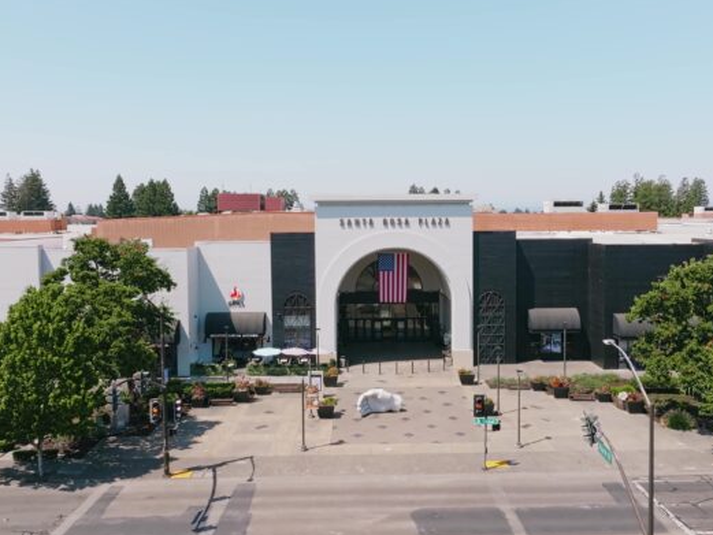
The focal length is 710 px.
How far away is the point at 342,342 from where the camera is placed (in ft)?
224

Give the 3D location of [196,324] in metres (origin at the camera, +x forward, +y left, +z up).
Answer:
(58.92, 13.16, -4.73)

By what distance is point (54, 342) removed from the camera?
35.5 m

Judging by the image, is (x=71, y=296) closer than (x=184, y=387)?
Yes

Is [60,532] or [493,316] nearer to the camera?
[60,532]

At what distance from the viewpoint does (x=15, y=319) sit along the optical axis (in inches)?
1403

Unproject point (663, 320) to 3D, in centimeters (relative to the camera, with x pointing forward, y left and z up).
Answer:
(4330, -1889, -329)

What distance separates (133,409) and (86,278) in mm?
8820

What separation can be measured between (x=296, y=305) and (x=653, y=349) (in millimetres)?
28722

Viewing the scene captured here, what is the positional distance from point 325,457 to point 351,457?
1.39m

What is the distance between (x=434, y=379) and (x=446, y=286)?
9.16 meters

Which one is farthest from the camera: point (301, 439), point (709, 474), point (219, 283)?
point (219, 283)

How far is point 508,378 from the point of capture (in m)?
54.0

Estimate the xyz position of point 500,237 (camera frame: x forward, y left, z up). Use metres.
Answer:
(58.64, -11.92, 2.49)

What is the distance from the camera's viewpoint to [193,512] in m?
31.1

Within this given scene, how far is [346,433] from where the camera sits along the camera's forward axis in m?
42.7

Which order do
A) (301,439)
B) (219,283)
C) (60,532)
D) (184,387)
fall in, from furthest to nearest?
(219,283), (184,387), (301,439), (60,532)

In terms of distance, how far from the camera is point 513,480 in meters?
34.1

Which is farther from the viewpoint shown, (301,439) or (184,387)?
(184,387)

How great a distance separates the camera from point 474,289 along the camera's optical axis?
5886 centimetres

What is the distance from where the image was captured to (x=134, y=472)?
119 ft

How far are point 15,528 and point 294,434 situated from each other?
644 inches

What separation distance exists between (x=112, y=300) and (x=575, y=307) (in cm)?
3765
